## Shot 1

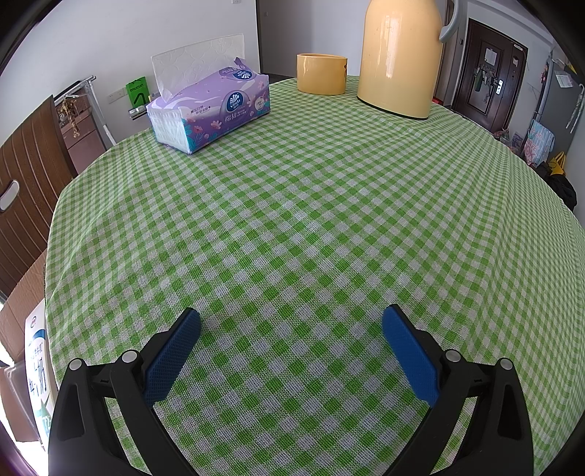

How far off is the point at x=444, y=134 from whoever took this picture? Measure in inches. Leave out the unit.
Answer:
9.8
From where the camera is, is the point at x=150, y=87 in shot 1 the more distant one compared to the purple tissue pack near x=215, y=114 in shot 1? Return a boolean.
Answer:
True
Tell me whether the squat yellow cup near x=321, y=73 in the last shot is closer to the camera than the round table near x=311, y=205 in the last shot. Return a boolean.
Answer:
False
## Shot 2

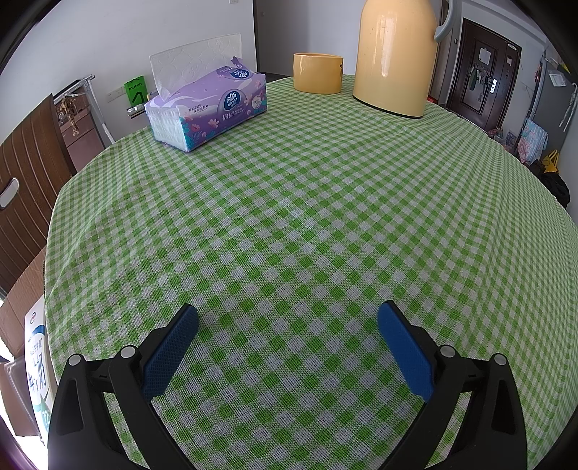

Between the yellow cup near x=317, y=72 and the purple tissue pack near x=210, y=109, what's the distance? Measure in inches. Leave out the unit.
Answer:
8.5
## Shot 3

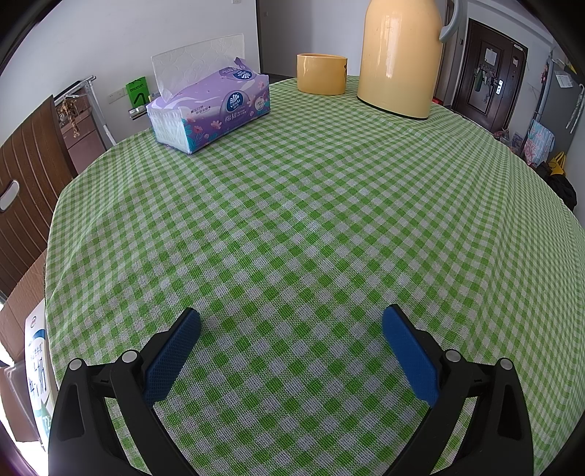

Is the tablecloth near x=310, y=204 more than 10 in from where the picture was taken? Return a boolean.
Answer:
False
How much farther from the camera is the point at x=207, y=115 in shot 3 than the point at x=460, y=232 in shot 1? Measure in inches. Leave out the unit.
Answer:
2.1
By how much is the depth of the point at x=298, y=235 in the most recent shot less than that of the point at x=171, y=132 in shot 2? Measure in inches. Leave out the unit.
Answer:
2.3
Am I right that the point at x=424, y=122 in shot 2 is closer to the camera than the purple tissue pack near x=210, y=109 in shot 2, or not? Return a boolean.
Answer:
False
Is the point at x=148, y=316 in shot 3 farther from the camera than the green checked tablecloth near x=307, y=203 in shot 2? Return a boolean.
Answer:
False
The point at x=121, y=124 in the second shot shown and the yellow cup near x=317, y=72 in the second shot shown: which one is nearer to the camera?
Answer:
yellow cup near x=317, y=72 in the second shot shown
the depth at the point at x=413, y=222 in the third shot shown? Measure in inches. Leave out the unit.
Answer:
6.0
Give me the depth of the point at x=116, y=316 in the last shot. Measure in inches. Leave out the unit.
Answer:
4.3
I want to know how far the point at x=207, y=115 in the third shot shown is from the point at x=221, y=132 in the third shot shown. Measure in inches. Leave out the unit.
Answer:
1.2
